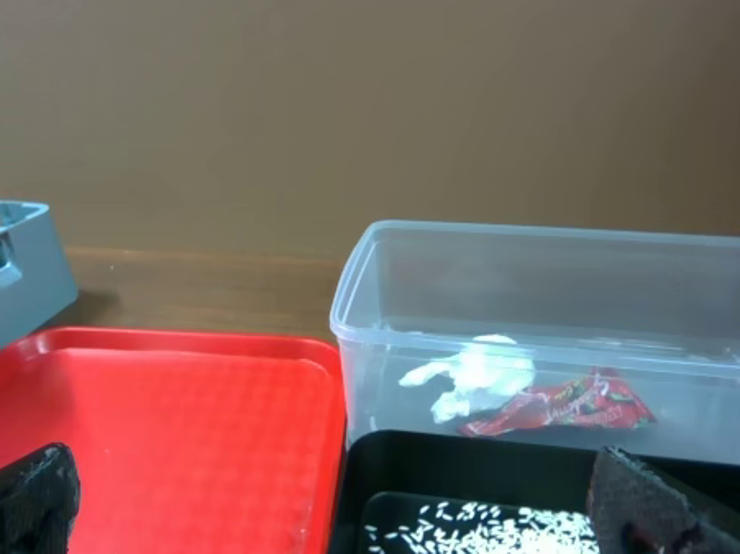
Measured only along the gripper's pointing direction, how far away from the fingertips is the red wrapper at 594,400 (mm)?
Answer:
about 154 mm
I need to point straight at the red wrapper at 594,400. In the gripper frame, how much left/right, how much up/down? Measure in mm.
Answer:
right by 136 mm, then down by 104 mm
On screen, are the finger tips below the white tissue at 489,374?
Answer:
yes
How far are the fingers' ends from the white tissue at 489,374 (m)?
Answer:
about 0.207 m
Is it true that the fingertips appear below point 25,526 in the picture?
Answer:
no
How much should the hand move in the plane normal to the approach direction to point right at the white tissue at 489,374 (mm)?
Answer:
right by 83 mm, then down by 95 mm
